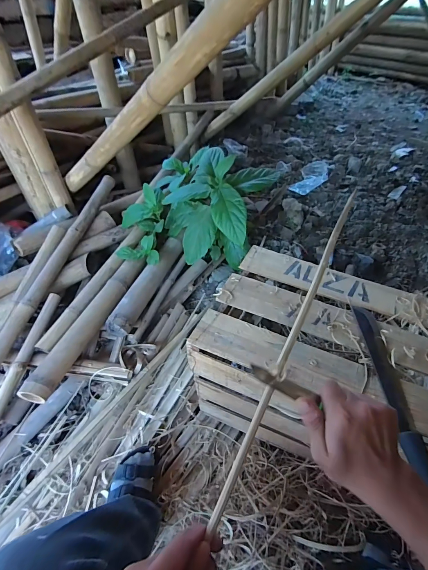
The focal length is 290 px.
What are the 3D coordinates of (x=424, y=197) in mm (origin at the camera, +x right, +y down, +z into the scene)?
(1178, -480, 1550)

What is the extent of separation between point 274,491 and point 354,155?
6.704ft

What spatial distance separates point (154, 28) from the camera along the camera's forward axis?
1.51 metres

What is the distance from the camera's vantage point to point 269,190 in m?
1.69

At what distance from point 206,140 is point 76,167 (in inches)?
37.47

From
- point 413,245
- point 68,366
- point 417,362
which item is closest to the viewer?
point 417,362

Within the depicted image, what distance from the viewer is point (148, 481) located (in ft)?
2.17

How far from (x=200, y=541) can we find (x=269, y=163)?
1.92 m

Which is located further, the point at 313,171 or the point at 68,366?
the point at 313,171

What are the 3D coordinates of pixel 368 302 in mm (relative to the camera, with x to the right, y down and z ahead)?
(351, 42, 616)

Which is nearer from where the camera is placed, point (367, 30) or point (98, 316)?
point (98, 316)

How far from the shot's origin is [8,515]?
660 millimetres

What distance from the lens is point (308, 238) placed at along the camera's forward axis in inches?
54.86

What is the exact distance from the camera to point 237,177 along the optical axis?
107.2 centimetres

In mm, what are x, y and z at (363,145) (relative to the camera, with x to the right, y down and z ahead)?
(1088, -989, 2088)

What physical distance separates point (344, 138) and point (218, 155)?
1586mm

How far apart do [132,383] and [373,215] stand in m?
1.40

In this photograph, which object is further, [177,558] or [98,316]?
[98,316]

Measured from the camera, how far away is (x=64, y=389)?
88.7 cm

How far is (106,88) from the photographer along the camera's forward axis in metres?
1.39

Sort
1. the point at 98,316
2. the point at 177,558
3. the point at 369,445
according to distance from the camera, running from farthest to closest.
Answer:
the point at 98,316 > the point at 369,445 > the point at 177,558

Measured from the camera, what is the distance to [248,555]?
0.56 m

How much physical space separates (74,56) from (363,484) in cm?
137.4
